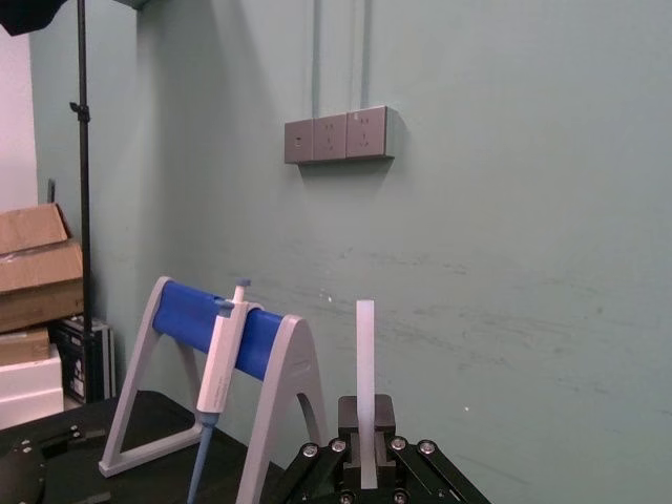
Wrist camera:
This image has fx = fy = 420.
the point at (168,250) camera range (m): 1.29
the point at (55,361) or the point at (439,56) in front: point at (439,56)
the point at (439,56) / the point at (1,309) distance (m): 1.69
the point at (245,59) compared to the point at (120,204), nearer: point at (245,59)
